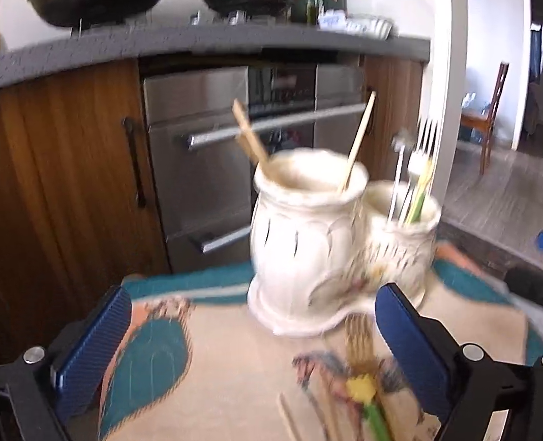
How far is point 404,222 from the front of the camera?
0.276 meters

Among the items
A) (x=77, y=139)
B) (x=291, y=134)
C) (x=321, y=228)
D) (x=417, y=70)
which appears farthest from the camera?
(x=417, y=70)

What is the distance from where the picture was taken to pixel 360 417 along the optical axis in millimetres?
206

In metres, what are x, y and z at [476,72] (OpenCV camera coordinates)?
(2.312, -1.575, 2.634)

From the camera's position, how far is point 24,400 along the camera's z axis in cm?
4.4

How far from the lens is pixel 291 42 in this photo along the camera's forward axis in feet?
1.703

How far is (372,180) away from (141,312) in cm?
87.2

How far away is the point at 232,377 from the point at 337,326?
0.112 meters

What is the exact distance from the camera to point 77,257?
440mm

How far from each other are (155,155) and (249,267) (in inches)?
9.81

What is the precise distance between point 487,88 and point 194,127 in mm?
3527

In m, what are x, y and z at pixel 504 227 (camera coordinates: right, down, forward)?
(1.277, 0.055, 1.368)

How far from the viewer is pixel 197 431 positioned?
0.636ft

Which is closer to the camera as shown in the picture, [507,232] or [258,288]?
[258,288]

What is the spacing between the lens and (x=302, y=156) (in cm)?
25.6

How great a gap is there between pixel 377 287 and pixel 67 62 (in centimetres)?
43.3

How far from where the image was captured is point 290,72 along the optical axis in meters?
0.585

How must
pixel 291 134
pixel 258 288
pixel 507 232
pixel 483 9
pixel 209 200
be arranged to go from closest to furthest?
pixel 258 288 < pixel 209 200 < pixel 291 134 < pixel 507 232 < pixel 483 9

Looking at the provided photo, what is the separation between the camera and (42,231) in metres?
0.382

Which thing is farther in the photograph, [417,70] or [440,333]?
[417,70]

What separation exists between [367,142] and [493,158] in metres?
2.348

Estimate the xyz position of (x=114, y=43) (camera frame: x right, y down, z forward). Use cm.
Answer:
(-20.5, -23.3, 32.7)

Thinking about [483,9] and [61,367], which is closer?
[61,367]
